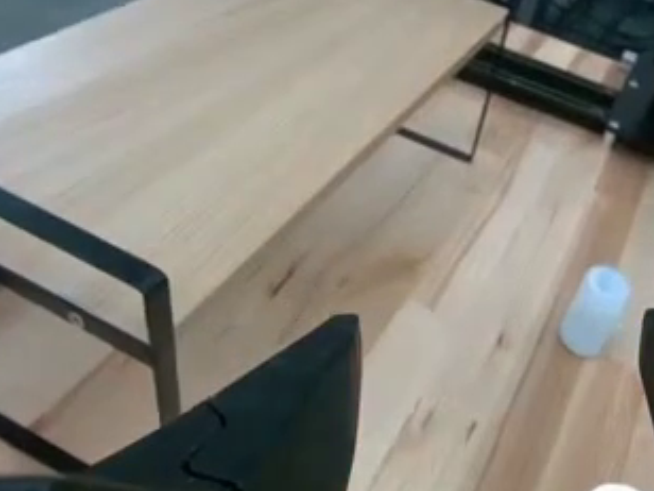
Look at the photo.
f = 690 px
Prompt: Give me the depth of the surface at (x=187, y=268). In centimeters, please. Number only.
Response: 29.2

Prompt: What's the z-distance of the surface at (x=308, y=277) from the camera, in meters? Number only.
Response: 0.501

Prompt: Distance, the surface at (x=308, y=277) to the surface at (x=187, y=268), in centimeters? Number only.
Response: 21.4

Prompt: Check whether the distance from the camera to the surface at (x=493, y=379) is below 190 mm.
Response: No.

